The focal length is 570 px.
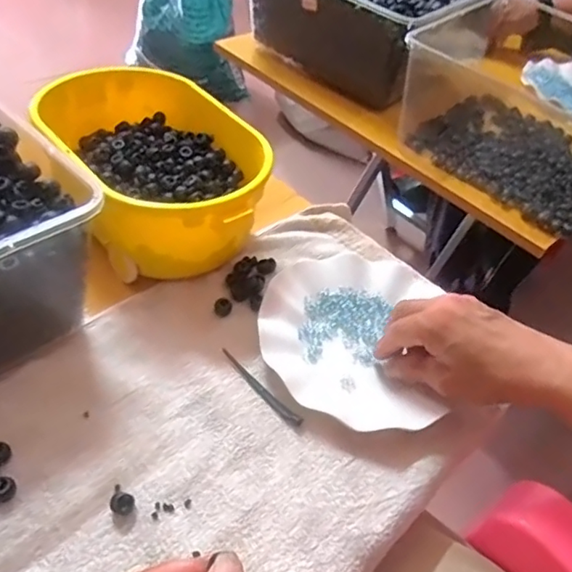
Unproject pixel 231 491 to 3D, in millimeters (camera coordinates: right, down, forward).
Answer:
(-39, 145, 398)

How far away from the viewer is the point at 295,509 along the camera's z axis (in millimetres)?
392

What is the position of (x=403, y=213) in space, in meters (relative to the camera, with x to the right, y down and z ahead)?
(0.288, -0.177, 1.386)

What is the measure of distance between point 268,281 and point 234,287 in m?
0.032

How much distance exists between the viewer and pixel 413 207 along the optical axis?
136.2 centimetres

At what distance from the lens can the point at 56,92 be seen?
559mm

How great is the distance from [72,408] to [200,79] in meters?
1.440

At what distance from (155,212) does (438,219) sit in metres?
0.796

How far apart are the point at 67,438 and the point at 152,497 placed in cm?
7.8

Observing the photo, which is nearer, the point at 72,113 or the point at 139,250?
the point at 139,250

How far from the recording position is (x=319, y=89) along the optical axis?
841mm

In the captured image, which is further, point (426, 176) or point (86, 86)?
point (426, 176)

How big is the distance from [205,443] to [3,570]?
146 mm

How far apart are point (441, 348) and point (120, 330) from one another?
26.1cm

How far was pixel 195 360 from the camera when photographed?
0.463m

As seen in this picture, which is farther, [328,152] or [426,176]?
[328,152]

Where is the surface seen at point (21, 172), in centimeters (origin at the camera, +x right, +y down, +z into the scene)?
(-19.3, -8.3, 41.4)

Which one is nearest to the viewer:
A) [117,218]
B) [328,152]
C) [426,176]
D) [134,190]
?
[117,218]

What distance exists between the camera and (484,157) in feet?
2.501

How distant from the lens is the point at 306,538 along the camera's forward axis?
38.1 cm

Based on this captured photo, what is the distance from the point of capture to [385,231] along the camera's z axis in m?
1.448

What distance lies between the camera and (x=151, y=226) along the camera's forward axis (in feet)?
1.483

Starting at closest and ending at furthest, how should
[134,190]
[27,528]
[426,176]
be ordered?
1. [27,528]
2. [134,190]
3. [426,176]
